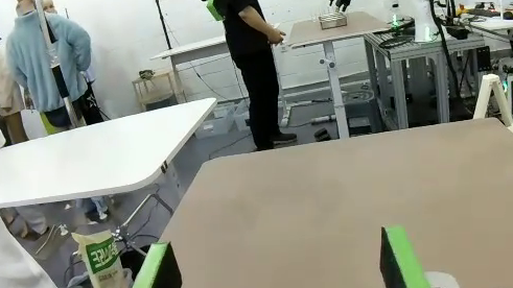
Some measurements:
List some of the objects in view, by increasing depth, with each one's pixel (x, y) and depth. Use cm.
1. metal box: [332, 20]; 233.8 cm
2. white folding table: [305, 32]; 239.8 cm
3. white folding table: [188, 53]; 368.2 cm
4. wooden stool: [161, 86]; 406.2 cm

